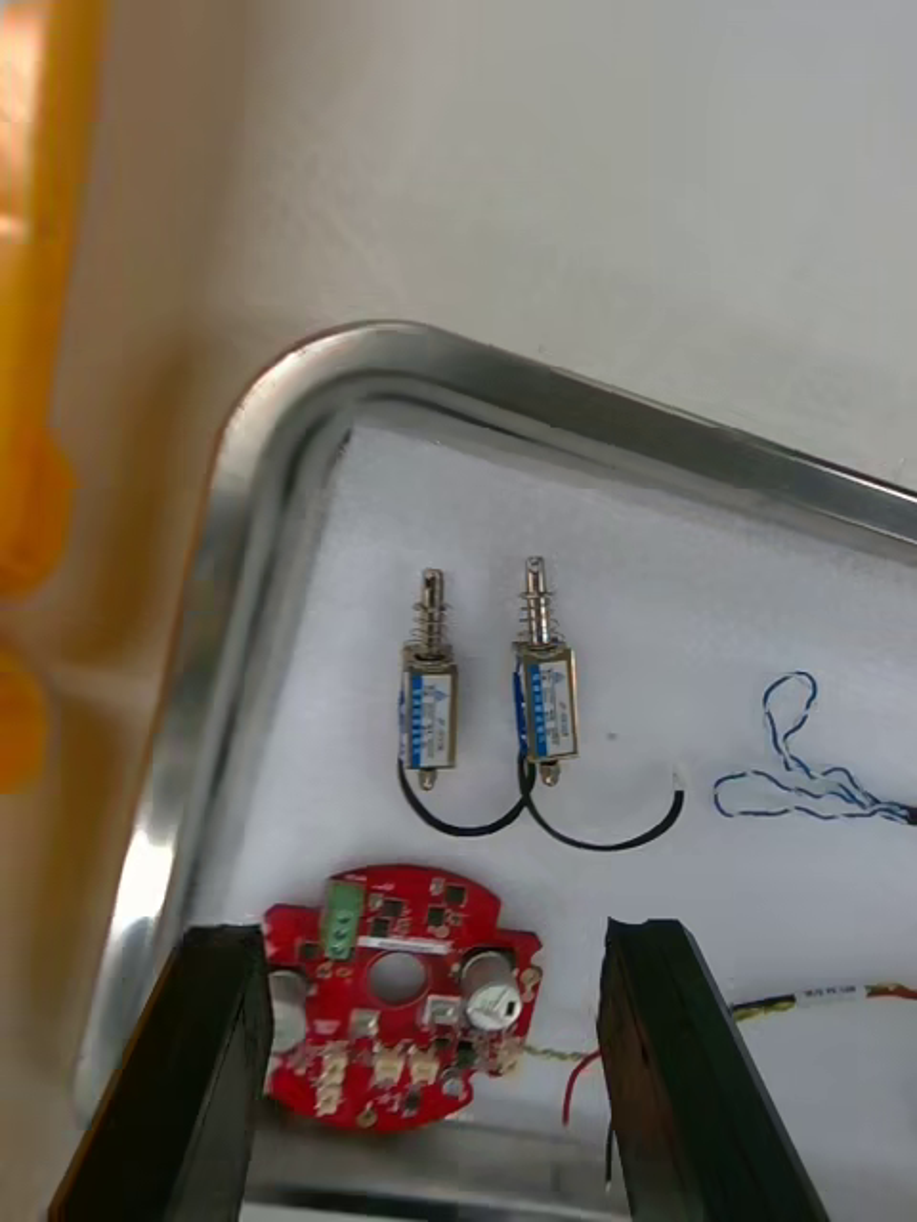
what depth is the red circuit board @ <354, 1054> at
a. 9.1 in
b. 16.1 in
a
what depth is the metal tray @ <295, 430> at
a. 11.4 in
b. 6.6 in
b
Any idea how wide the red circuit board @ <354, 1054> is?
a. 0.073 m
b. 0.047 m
a
